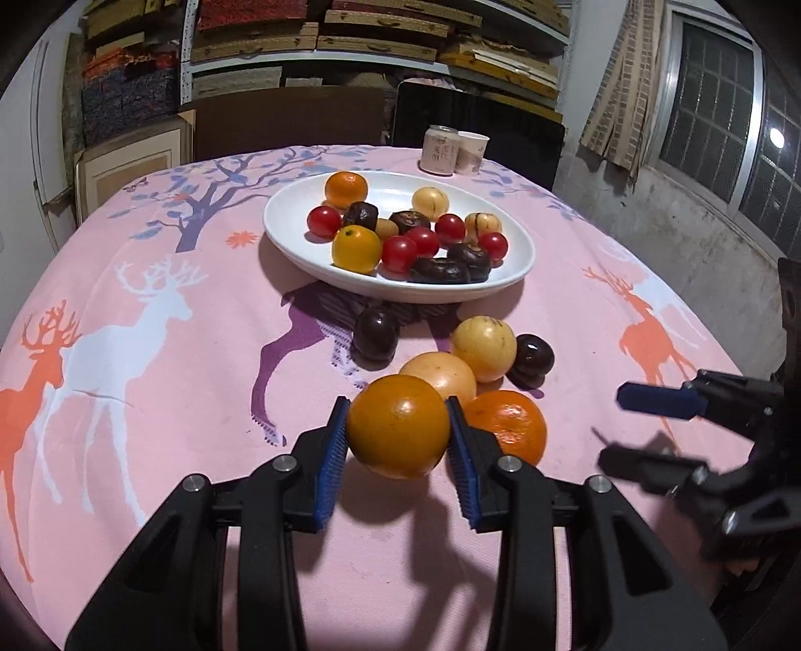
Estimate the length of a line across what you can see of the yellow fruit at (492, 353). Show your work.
Real size: about 4.0 cm
Endpoints: (464, 320), (508, 372)
Apparent size = sqrt((508 - 464)^2 + (372 - 320)^2) = 68 px
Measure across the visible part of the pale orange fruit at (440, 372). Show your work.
Real size: about 3.8 cm
Endpoints: (414, 357), (476, 393)
Apparent size = sqrt((476 - 414)^2 + (393 - 357)^2) = 72 px
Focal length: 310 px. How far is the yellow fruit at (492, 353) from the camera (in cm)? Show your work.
Depth = focal length * real size / apparent size = 310 * 4.0 / 68 = 18.2 cm
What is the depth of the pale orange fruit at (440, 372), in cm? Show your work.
Depth = focal length * real size / apparent size = 310 * 3.8 / 72 = 16.4 cm
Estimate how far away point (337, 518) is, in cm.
11.8
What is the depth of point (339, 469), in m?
0.094
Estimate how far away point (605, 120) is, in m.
1.006
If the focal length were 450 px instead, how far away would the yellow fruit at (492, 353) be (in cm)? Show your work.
Depth = focal length * real size / apparent size = 450 * 4.0 / 68 = 26.5 cm
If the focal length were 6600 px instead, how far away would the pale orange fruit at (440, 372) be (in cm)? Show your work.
Depth = focal length * real size / apparent size = 6600 * 3.8 / 72 = 348.3 cm
